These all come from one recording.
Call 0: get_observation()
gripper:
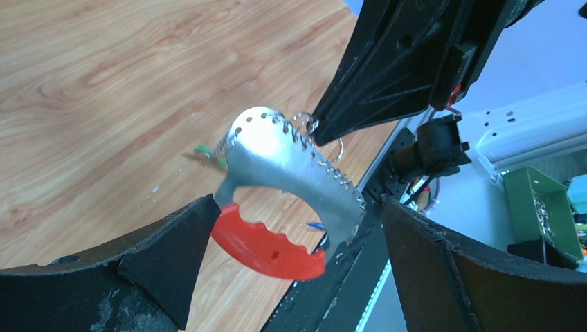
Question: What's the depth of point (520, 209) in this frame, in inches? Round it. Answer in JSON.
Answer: {"answer_in": 29}

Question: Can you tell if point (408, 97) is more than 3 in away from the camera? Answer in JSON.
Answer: {"answer": true}

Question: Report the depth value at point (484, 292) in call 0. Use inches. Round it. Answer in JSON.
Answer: {"answer_in": 3}

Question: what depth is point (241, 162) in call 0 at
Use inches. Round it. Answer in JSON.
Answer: {"answer_in": 6}

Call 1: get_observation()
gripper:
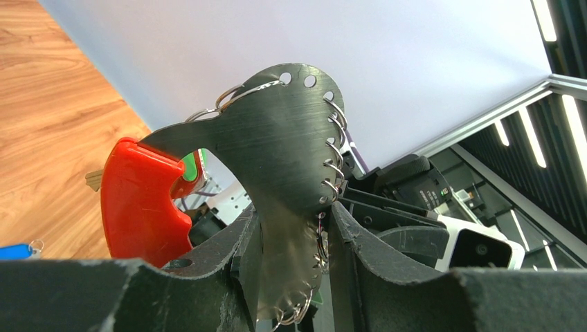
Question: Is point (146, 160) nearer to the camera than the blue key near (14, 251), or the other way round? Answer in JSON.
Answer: {"answer": "point (146, 160)"}

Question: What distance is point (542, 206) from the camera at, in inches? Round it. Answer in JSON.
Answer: {"answer_in": 151}

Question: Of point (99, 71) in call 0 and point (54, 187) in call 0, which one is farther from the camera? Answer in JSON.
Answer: {"answer": "point (99, 71) in call 0"}

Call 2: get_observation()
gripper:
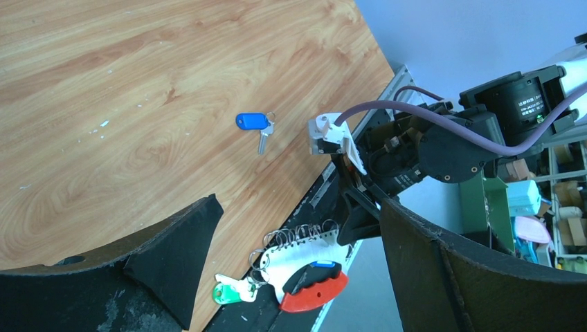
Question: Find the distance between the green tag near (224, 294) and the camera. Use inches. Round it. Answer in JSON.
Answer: {"answer_in": 12}

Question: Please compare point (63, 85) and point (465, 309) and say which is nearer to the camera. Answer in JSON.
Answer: {"answer": "point (465, 309)"}

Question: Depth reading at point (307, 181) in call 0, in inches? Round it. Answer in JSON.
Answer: {"answer_in": 8}

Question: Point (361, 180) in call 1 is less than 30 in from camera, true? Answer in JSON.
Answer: {"answer": true}

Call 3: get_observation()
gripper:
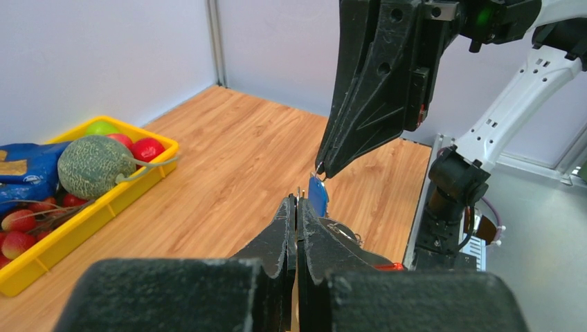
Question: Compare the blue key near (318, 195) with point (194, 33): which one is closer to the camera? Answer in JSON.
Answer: {"answer": "blue key near (318, 195)"}

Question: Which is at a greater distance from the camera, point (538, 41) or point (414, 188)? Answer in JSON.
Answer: {"answer": "point (414, 188)"}

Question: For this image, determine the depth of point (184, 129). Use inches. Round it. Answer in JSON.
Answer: {"answer_in": 31}

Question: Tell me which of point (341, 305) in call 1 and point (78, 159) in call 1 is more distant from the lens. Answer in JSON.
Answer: {"answer": "point (78, 159) in call 1"}

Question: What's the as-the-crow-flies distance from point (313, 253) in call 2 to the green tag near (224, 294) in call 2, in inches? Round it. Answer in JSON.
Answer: {"answer_in": 5}

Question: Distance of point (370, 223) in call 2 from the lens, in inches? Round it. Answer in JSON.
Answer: {"answer_in": 14}

